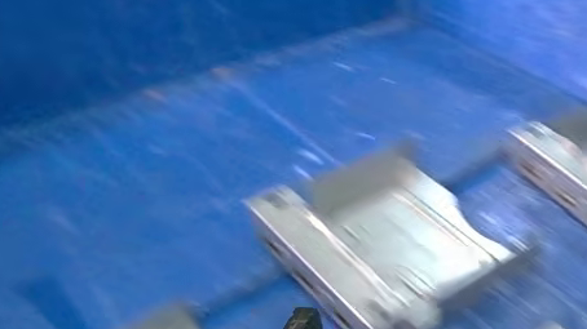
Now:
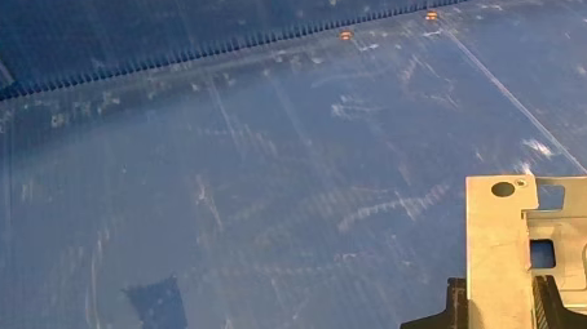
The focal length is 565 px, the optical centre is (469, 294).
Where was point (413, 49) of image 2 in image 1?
[209, 99]
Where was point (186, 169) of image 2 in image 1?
[41, 204]
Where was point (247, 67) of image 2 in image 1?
[74, 126]
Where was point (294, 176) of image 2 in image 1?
[130, 197]
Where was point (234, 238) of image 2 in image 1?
[92, 242]
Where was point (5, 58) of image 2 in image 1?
out of view
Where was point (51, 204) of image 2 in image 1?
out of view
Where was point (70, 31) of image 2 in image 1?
out of view
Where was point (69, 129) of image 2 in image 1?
out of view
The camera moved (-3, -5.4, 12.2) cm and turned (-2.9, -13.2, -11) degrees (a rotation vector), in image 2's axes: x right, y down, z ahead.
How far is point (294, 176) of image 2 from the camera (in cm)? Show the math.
In image 1: (130, 197)
Lens distortion: small
With the camera's turn undone = (130, 197) rotated by (2.9, 13.2, 11) degrees = (309, 132)
Parallax in y = 132 - 176 = -44 px
Pixels from centre = 132 - 294 = -162 px
Depth = (focal length · move down - pixels from centre · move ahead) / parallax = (565 · (-5.4) - (-162) · 12.2) / (-44) = (-3051 - (-1976.4)) / (-44) = -1074.6 / (-44) = 24.4 cm
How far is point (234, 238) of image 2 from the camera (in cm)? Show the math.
In image 1: (92, 242)
Lens distortion: small
With the camera's turn undone = (92, 242) rotated by (2.9, 13.2, 11) degrees = (272, 168)
Parallax in y = 168 - 238 = -70 px
Pixels from centre = 168 - 294 = -126 px
Depth = (focal length · move down - pixels from centre · move ahead) / parallax = (565 · (-5.4) - (-126) · 12.2) / (-70) = (-3051 - (-1537.2)) / (-70) = -1513.8 / (-70) = 21.6 cm
